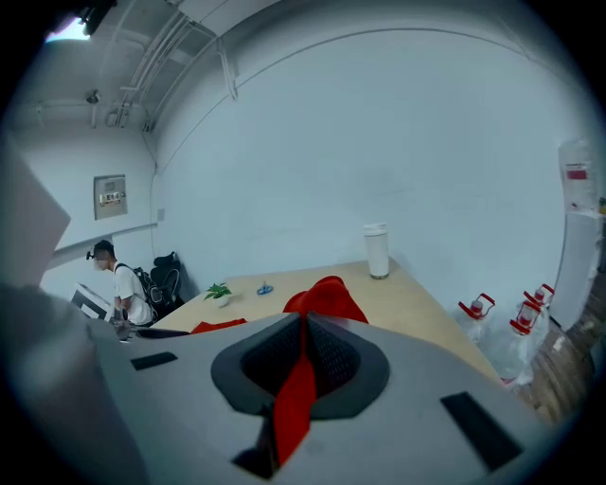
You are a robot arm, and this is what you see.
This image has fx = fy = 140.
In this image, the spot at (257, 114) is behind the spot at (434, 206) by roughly seven inches.
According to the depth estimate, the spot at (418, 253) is twenty-three inches from the camera.
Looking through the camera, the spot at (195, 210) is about forty-four inches away.
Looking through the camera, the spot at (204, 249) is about forty-seven inches away.
